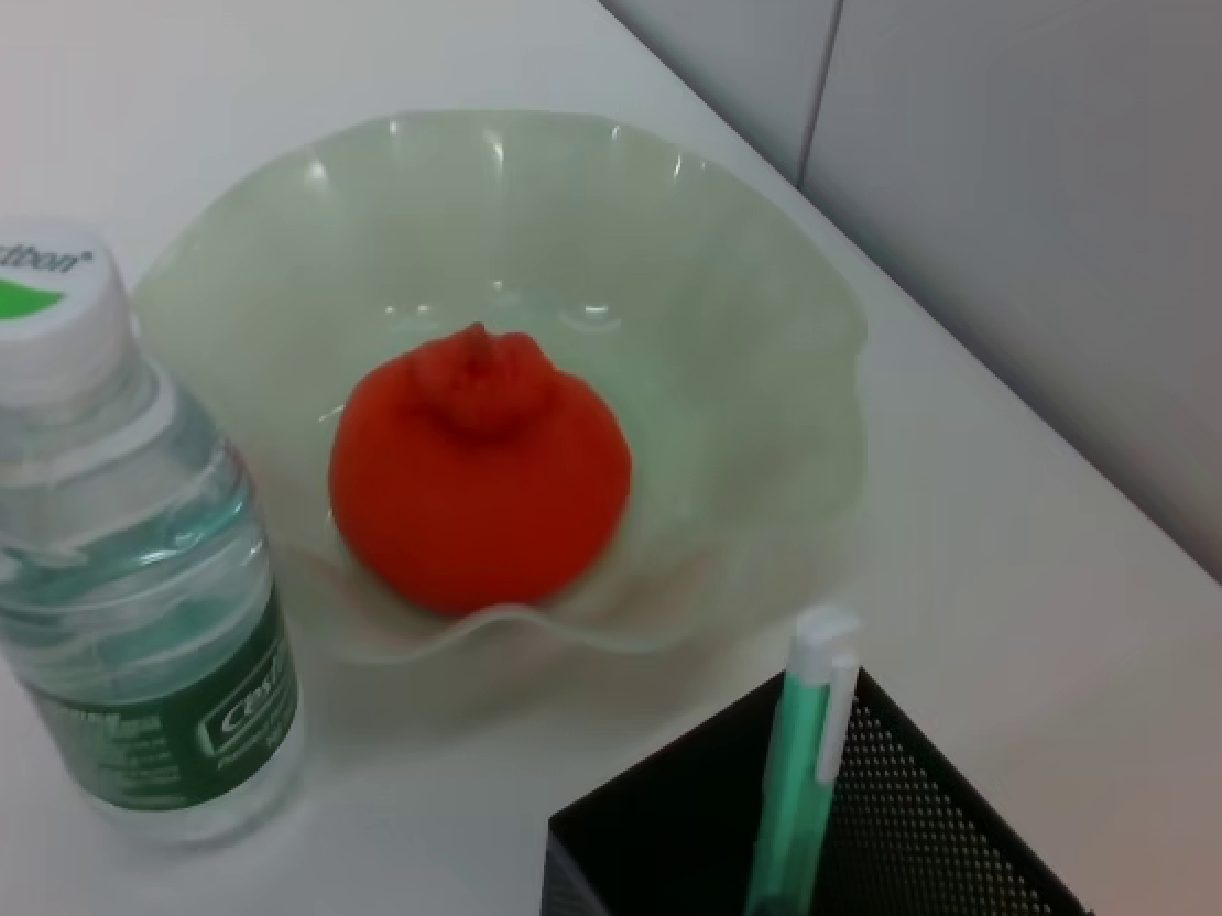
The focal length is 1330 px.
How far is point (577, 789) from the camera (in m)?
0.365
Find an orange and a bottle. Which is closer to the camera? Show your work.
Orange: pixel (481, 494), depth ≈ 36.7 cm
Bottle: pixel (104, 551), depth ≈ 25.5 cm
Comparison: 25.5 < 36.7
Answer: bottle
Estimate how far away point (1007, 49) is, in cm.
42.1
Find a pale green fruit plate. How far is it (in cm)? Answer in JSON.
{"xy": [762, 307], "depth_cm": 43.6}
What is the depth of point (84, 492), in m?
0.248
